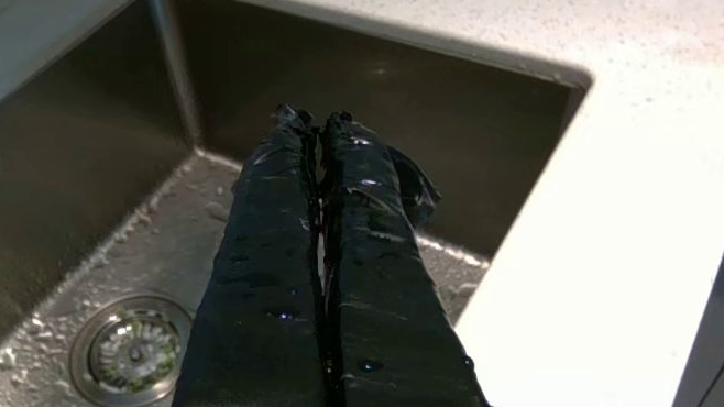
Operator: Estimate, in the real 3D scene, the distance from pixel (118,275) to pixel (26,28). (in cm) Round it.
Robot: 24 cm.
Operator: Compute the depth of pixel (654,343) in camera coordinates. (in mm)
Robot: 366 mm.
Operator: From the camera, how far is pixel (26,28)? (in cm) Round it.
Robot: 58 cm.
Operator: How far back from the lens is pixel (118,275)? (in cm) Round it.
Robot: 66 cm.
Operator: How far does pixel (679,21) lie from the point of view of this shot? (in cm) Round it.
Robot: 54 cm.
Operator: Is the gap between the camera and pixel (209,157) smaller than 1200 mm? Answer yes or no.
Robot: Yes.
